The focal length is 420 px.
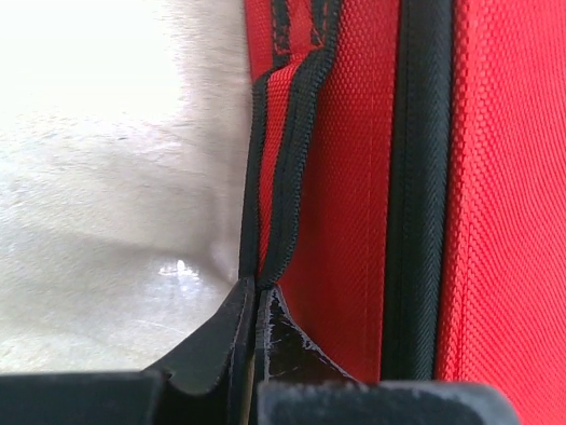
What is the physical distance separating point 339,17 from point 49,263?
12.5 centimetres

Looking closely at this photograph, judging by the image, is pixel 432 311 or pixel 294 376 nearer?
pixel 294 376

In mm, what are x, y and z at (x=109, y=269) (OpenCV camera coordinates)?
(-65, 21, 157)

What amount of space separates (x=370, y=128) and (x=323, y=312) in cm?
5.8

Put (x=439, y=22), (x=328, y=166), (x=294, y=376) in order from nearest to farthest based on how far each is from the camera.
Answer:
(x=294, y=376)
(x=439, y=22)
(x=328, y=166)

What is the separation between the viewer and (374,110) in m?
0.107

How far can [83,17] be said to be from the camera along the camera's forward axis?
0.134 m

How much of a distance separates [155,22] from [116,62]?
19 millimetres

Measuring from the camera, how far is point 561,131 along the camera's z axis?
0.386 feet

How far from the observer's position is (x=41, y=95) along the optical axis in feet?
0.438

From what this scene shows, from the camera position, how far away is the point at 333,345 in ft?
0.425

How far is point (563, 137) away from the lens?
0.118 metres

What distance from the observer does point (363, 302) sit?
0.117 meters

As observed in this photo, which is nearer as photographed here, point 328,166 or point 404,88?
point 404,88

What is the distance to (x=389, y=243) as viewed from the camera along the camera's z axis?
10.8 cm

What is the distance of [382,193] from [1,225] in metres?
0.122

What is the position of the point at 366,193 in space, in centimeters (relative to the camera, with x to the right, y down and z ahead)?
(2.2, -0.5, 11.2)

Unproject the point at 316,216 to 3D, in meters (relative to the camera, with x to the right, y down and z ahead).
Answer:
(0.010, 0.001, 0.129)

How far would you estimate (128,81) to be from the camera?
0.475ft

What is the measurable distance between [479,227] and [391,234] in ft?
0.078

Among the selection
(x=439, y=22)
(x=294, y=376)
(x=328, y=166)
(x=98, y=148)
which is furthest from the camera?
(x=98, y=148)

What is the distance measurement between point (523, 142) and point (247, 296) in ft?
0.286

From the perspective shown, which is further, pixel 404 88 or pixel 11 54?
pixel 11 54
